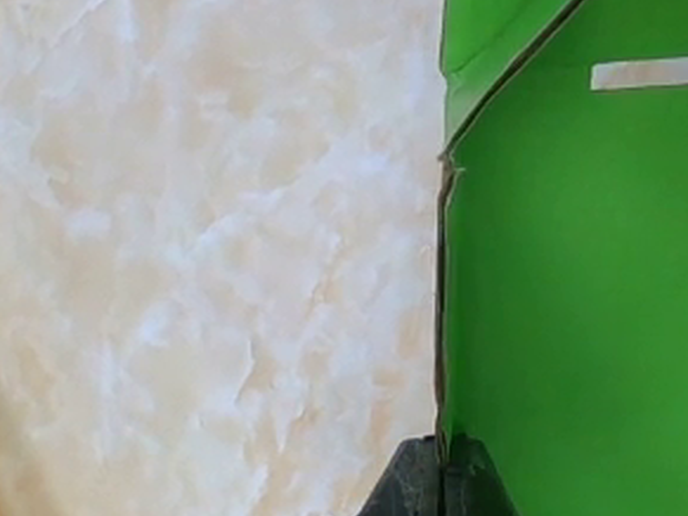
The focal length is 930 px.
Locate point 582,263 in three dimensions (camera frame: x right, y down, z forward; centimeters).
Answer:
(3.7, 0.1, 14.2)

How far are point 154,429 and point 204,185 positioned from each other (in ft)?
0.332

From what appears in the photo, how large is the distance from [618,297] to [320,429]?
21.1 centimetres

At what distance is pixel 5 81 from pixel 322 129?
0.174 meters

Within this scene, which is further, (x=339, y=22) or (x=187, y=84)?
(x=187, y=84)

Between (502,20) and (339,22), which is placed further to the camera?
(339,22)

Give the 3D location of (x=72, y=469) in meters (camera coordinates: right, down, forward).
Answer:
(-0.117, 0.092, 0.406)

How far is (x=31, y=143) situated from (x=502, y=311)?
0.338 m

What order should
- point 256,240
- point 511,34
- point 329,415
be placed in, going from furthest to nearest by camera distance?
point 256,240
point 329,415
point 511,34

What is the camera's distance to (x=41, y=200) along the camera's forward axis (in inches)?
16.82

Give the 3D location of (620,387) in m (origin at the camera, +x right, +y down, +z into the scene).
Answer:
(0.048, 0.022, 0.154)

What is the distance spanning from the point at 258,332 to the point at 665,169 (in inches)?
9.43

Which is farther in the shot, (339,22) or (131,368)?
(131,368)

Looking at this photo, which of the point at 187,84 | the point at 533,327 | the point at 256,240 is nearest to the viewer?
the point at 533,327

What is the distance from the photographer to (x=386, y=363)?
330mm

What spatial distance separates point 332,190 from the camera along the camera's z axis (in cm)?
34.8

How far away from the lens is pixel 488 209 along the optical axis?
5.29 inches

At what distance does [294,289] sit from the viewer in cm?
35.3

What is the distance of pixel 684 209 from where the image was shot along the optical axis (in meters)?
0.143

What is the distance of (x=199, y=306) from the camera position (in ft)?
1.234

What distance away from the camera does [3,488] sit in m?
0.427

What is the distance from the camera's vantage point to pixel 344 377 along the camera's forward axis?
13.34 inches

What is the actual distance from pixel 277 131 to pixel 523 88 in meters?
0.242
